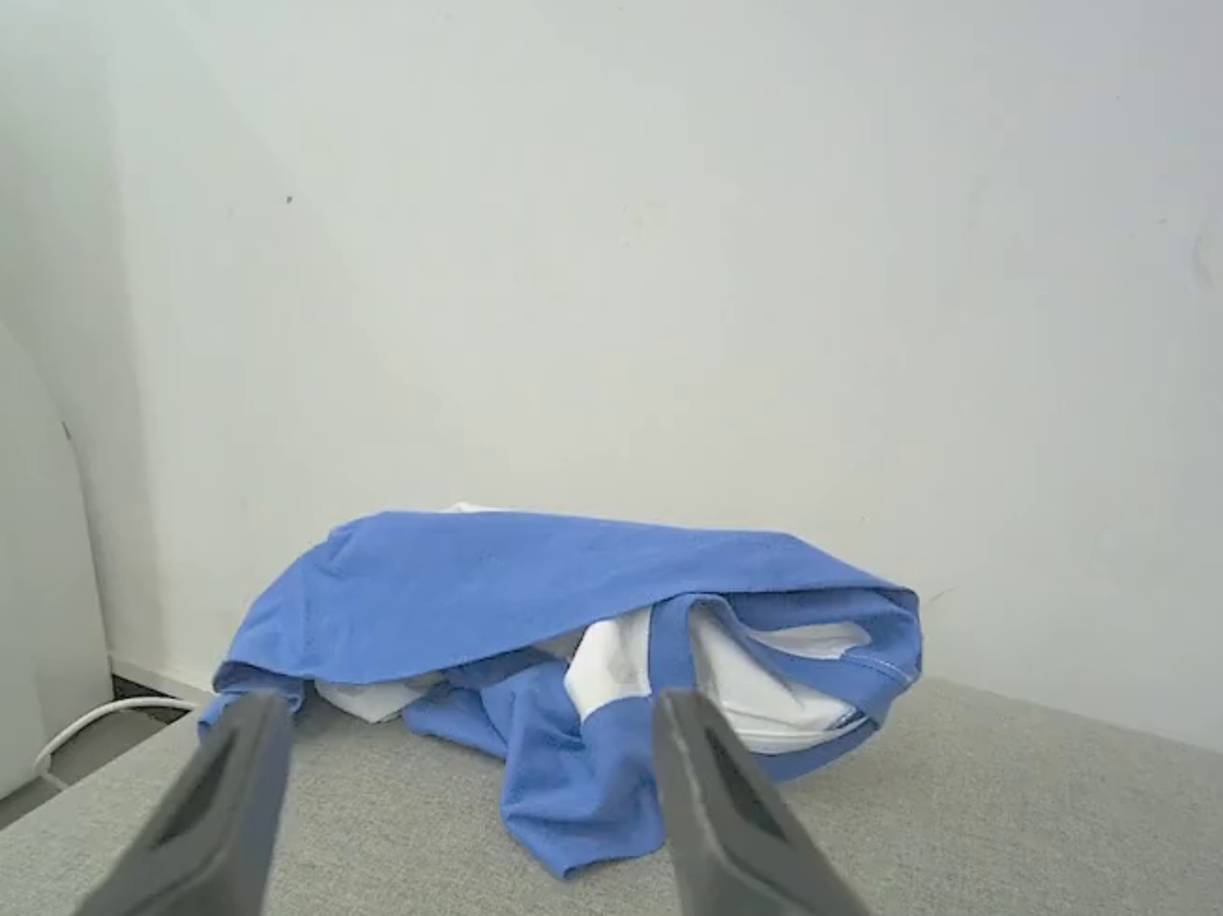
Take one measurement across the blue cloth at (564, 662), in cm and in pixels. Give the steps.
True size ≈ 14.0 cm
Edge pixels: (547, 867), (576, 518)
Apparent size = √((576 − 547)² + (867 − 518)²) = 350 px
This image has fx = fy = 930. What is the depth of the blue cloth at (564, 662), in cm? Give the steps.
Distance from the camera = focal length × true size ÷ apparent size = 930 × 14.0 ÷ 350 = 37.2 cm
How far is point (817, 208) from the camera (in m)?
0.59
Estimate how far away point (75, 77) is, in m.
0.83
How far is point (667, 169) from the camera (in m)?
0.63
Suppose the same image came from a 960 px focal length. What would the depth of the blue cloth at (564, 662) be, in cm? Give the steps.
Distance from the camera = focal length × true size ÷ apparent size = 960 × 14.0 ÷ 350 = 38.4 cm
